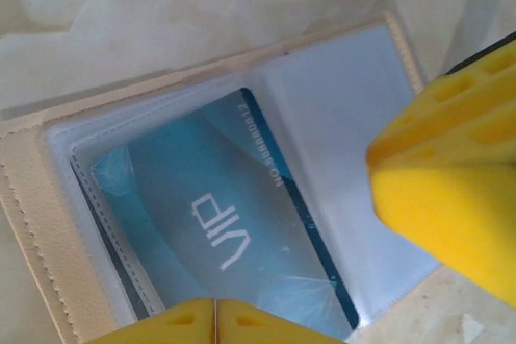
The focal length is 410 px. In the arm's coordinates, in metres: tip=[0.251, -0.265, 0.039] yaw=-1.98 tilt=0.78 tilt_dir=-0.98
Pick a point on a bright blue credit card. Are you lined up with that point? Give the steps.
Bright blue credit card: pixel (220, 219)
Going straight down, the gripper lands at: (171, 304)
Gap right in the image: about 0.008 m
Gap up in the image: about 0.024 m
Image right, in the arm's axes = (cos(yaw), sin(yaw)) = (cos(-1.98), sin(-1.98)) = (-0.398, -0.917)
Image up, in the arm's axes = (-sin(yaw), cos(yaw)) = (0.917, -0.398)
Move = gap right * image right + gap up * image up = 0.008 * (-0.398, -0.917) + 0.024 * (0.917, -0.398) = (0.019, -0.017) m
Target = tip + move = (0.251, -0.265) + (0.019, -0.017) = (0.270, -0.282) m
Distance to move = sqrt(0.019^2 + (-0.017)^2) = 0.025 m
Lined up (within 0.02 m)? 0.025 >= 0.02, so no
